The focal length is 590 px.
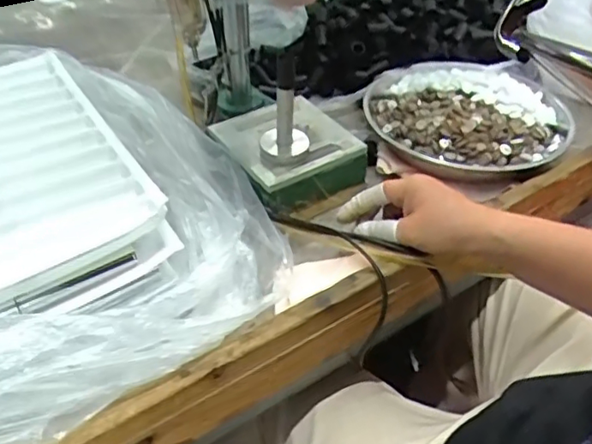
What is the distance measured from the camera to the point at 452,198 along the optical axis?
497 mm

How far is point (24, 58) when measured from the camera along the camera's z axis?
0.603 m

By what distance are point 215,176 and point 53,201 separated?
153 millimetres

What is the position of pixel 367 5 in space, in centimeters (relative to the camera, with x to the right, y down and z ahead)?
(9.5, -28.6, 78.7)

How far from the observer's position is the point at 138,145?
52.3 centimetres

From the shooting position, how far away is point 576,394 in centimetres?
34.0

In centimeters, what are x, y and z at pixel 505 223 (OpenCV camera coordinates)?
(17.0, 0.1, 48.2)

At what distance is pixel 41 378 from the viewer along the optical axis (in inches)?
14.65

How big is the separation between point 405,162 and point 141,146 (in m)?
0.281

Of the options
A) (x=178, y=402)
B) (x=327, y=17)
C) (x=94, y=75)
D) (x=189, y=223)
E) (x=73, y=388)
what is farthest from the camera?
(x=327, y=17)

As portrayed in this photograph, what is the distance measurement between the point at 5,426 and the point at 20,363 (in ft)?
0.134

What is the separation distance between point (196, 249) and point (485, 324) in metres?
0.341

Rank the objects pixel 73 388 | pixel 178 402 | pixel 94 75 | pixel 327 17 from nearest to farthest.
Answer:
pixel 73 388 < pixel 178 402 < pixel 94 75 < pixel 327 17

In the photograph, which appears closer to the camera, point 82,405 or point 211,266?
point 82,405

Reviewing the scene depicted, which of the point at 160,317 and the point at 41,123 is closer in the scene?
the point at 160,317

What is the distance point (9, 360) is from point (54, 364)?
0.027 meters

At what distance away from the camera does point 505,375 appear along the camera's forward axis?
1.936 feet

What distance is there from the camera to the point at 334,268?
1.718 ft

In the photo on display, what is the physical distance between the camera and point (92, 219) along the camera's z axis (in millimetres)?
449

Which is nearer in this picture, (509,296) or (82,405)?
(82,405)

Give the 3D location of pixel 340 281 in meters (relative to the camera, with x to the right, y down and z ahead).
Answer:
(0.037, 0.050, 0.500)

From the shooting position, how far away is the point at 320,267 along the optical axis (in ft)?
1.729

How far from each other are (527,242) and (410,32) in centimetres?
37.4
